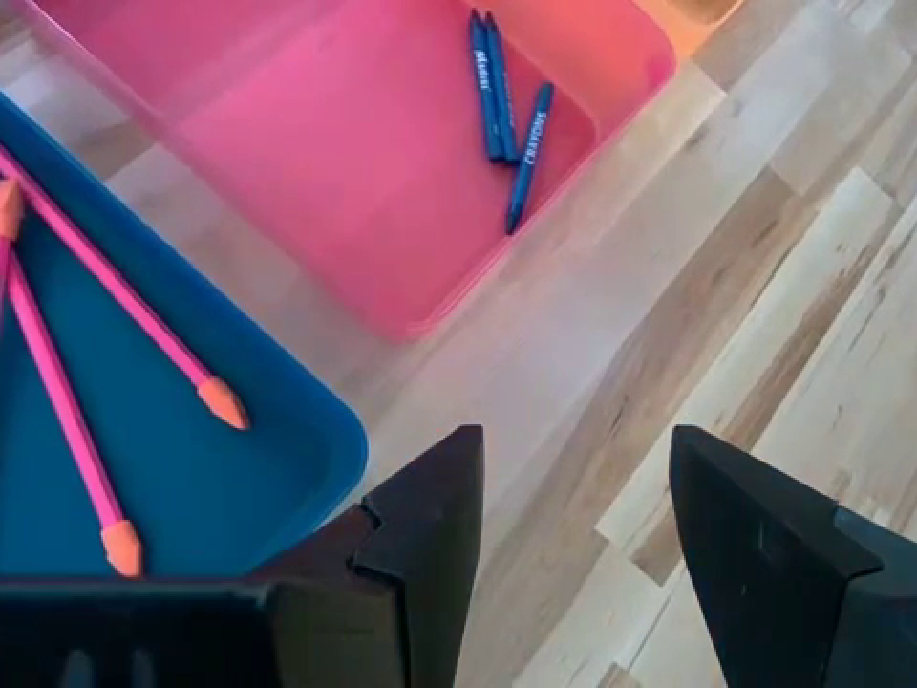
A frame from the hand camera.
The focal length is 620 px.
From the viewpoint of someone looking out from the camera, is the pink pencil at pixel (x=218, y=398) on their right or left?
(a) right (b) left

(b)

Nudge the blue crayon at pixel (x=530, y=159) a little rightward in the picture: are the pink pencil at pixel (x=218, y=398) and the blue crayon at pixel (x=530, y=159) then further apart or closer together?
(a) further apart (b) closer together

(a)

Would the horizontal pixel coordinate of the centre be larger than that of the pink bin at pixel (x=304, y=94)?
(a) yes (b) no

(a)

